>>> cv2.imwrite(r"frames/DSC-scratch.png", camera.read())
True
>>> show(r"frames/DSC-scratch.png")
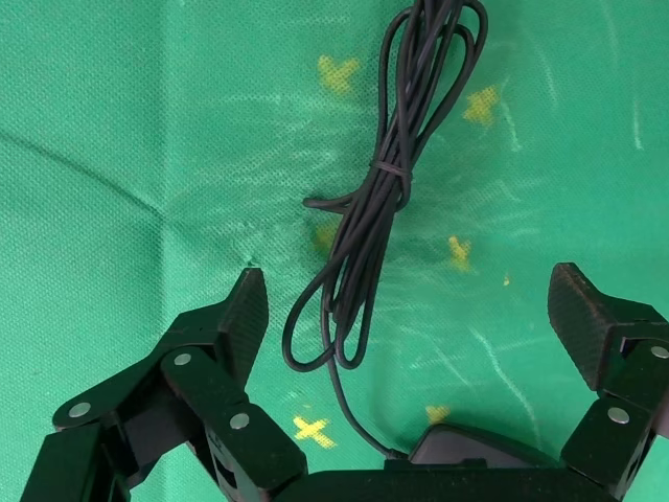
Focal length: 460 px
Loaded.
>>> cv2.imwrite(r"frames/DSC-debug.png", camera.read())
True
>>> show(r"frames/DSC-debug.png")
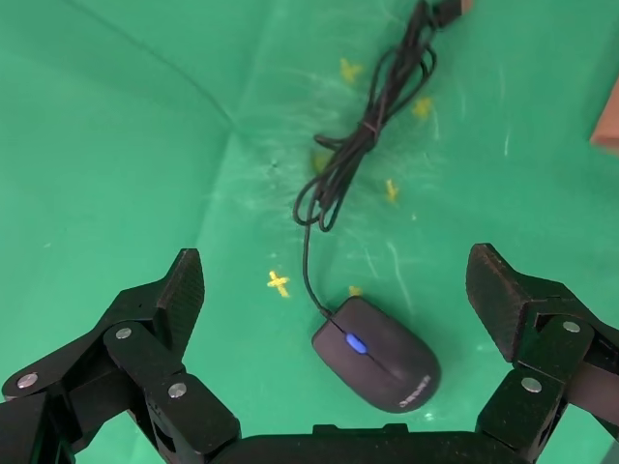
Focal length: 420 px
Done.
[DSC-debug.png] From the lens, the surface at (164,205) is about 0.258 m away.
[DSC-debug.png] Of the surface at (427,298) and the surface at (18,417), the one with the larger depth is the surface at (427,298).
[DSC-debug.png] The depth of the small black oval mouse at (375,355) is 0.300 m.
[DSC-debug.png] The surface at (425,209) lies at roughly 0.297 m from the camera.
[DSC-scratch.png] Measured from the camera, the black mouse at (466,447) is 0.193 m away.
